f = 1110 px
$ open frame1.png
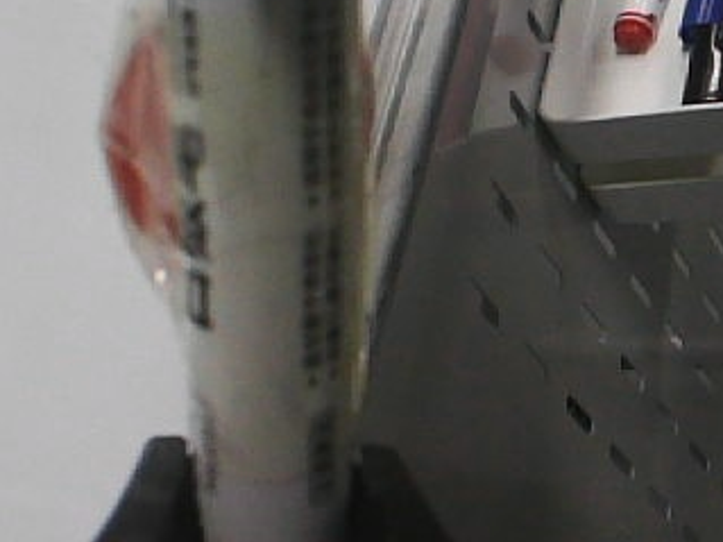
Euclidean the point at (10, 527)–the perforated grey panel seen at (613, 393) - 32.5 cm
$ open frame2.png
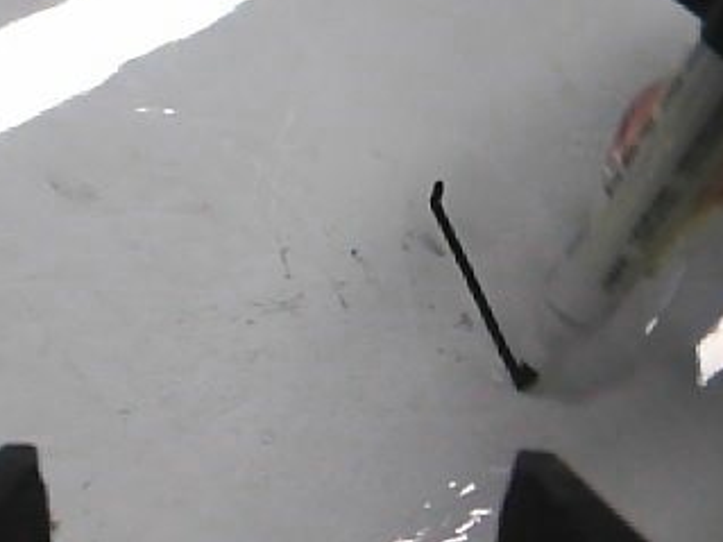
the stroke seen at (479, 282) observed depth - 26.5 cm
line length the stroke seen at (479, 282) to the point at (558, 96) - 5.6 cm
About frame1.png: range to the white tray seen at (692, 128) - 40.8 cm
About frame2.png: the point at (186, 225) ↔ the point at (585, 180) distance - 10.0 cm
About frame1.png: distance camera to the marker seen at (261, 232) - 9.0 cm
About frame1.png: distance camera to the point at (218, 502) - 10.3 cm
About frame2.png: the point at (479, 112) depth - 27.8 cm
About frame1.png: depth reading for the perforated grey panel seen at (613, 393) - 47.6 cm
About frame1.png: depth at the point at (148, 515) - 9.6 cm
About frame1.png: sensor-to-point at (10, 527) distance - 19.6 cm
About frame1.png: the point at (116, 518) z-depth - 9.6 cm
